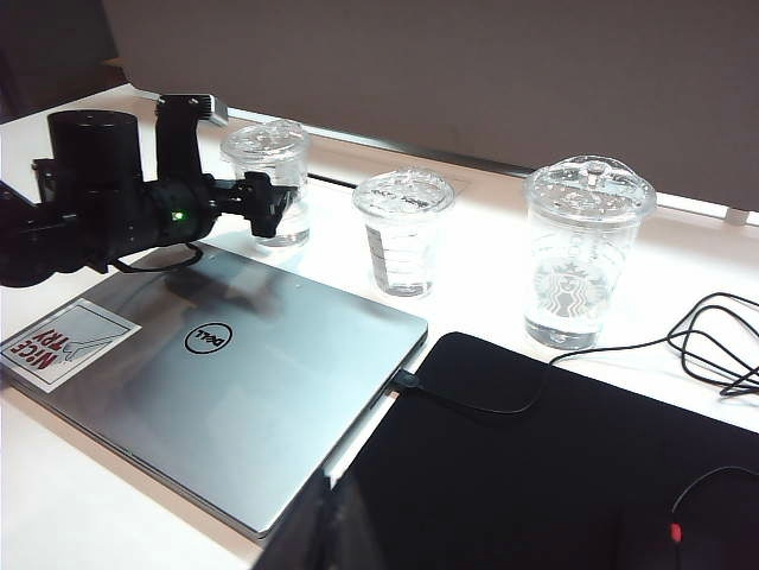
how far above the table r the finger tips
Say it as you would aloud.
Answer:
Twenty-four centimetres.
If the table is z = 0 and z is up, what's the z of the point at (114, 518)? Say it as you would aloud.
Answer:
Zero centimetres.
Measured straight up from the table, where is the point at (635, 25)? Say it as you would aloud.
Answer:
Twenty-one centimetres.
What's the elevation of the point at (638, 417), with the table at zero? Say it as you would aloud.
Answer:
Zero centimetres.
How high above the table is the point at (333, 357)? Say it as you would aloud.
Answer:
Two centimetres.
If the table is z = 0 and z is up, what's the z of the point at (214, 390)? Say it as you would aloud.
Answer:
Two centimetres.
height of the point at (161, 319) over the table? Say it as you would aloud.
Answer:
Two centimetres.
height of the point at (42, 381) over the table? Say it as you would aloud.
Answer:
Two centimetres.
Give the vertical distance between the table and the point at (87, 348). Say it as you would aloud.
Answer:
Two centimetres.
